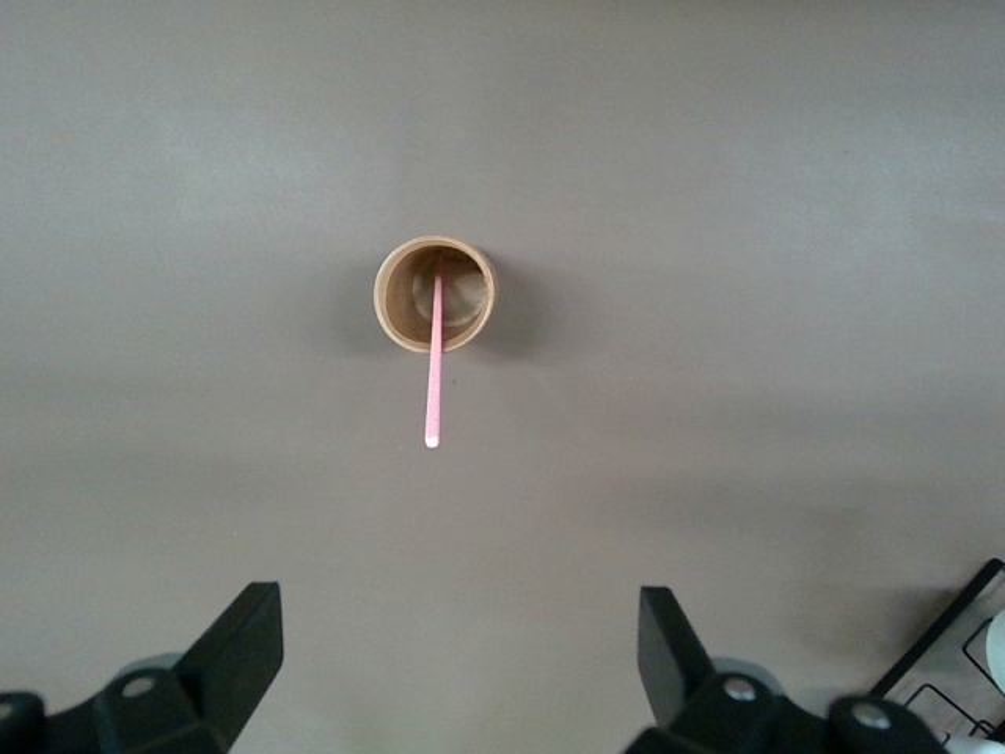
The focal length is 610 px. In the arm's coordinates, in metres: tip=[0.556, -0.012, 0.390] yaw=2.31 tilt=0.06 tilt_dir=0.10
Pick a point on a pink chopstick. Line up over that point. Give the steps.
Pink chopstick: at (437, 286)
Going straight down, the gripper lands at: (505, 374)
Offset right in the picture ≈ -0.051 m
Offset up in the picture ≈ 0.080 m
Picture right, in the arm's axes = (cos(yaw), sin(yaw)) = (cos(2.31), sin(2.31)) = (-0.674, 0.739)
Picture up, in the arm's axes = (-sin(yaw), cos(yaw)) = (-0.739, -0.674)
Move = offset right × picture right + offset up × picture up = -0.051 × (-0.674, 0.739) + 0.080 × (-0.739, -0.674) = (-0.025, -0.092) m
Goal = tip + move = (0.556, -0.012) + (-0.025, -0.092) = (0.531, -0.104) m
Distance to move = √((-0.025)² + (-0.092)²) = 0.095 m
Lined up before moving (within 0.02 m)? 0.095 ≥ 0.02, so no
